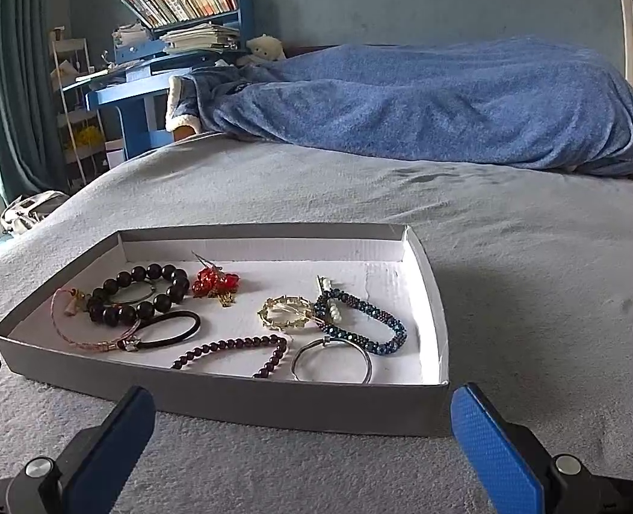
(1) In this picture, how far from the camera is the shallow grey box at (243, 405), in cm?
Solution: Close to 16.4 cm.
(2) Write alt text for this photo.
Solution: A shallow grey box with a white interior holds assorted bracelets and trinkets on a grey bedspread, with two blue gripper fingers in front.
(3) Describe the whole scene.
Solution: An open box of bracelets and other jewellery sits on a grey-covered bed or similar soft surface. Behind it are a rumpled blue blanket, a blue desk with books and papers, and a dark curtain on the left. The blue pads of a gripper show at the bottom corners.
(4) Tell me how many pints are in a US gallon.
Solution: Eight pints
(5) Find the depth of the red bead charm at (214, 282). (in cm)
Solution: The red bead charm at (214, 282) sits about 29.4 cm away.
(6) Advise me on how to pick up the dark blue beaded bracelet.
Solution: Grip the beads gently, lift slowly and avoid snagging nearby pieces.
